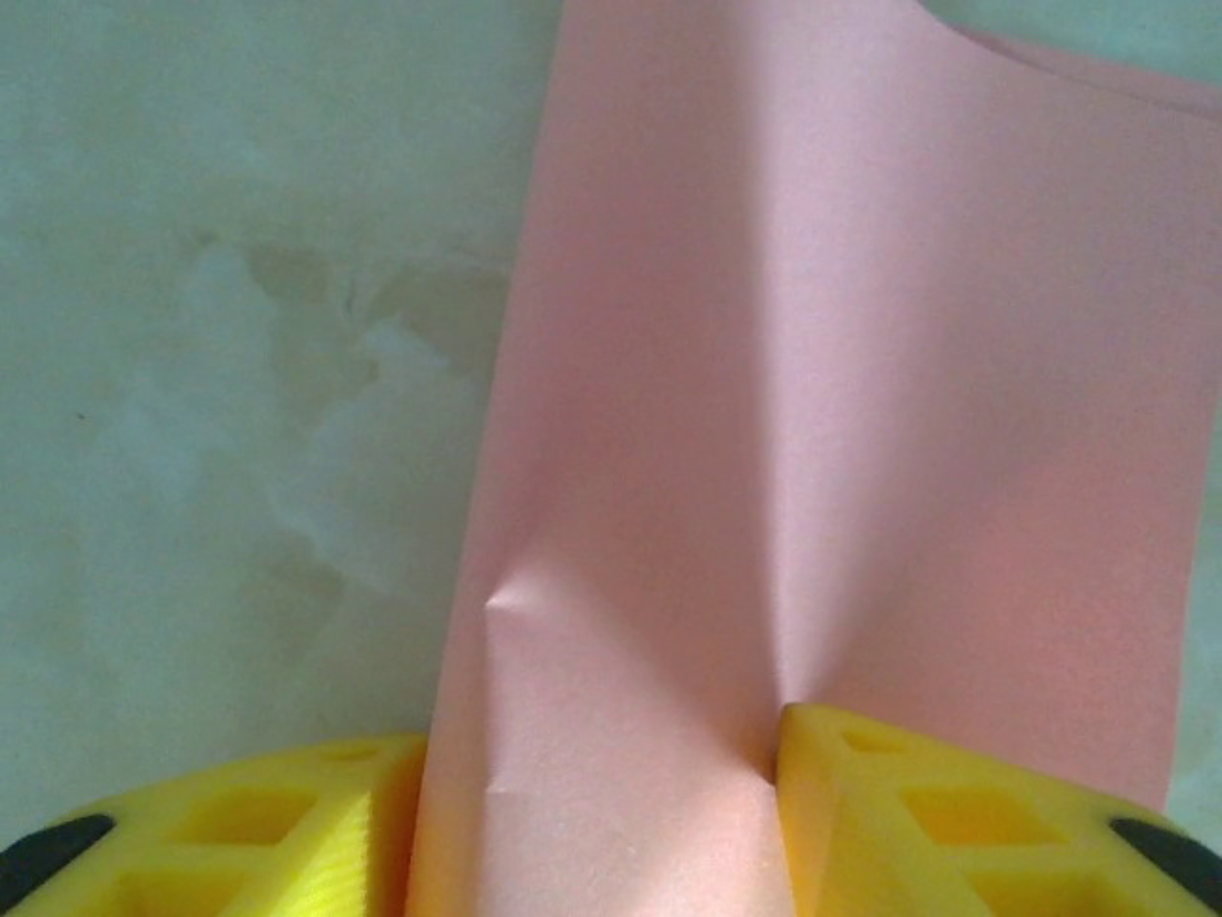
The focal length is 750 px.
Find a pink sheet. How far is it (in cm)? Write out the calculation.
Location: (821, 383)
Opposite edges: (487, 430), (1195, 524)
Apparent size = √((1195 − 487)² + (524 − 430)²) = 714 px
Actual size ≈ 8.9 cm
Depth = focal length × actual size / apparent size = 750 × 8.9 / 714 = 9.3 cm
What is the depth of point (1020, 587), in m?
0.092
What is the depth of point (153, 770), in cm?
8.8
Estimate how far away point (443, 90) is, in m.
0.090
